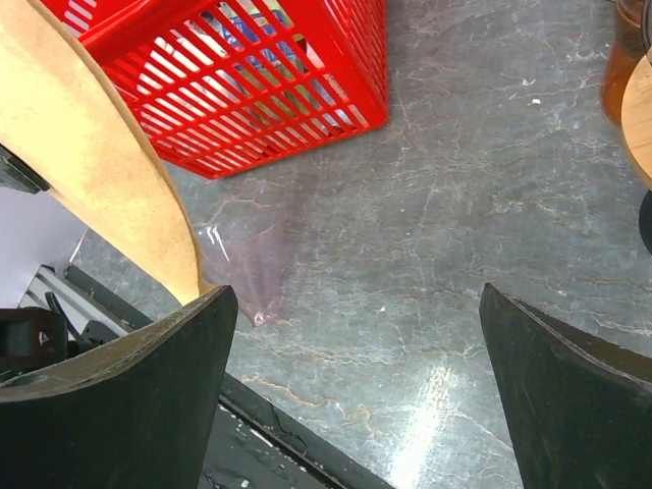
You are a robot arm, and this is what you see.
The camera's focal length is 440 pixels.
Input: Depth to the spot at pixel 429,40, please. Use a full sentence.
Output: The spot at pixel 429,40 sits 47.6 centimetres from the camera.
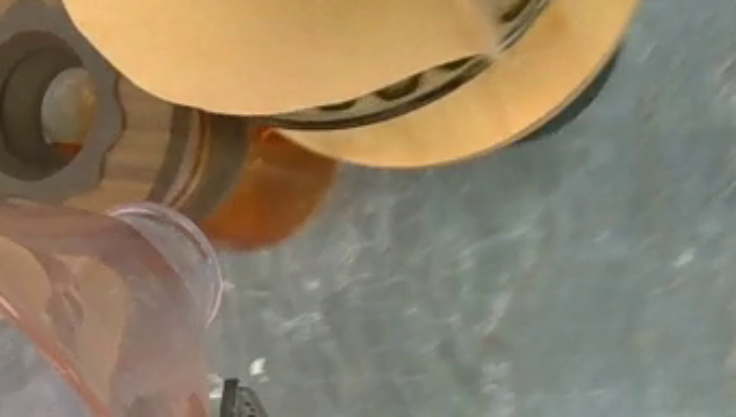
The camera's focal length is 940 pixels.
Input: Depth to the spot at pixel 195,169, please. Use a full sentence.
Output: The spot at pixel 195,169 sits 30.0 centimetres from the camera.
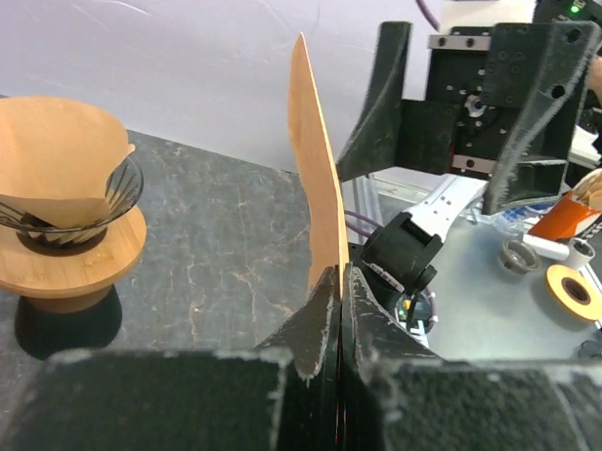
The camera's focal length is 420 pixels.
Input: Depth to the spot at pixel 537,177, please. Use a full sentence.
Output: The spot at pixel 537,177 sits 22.9 centimetres from the camera.
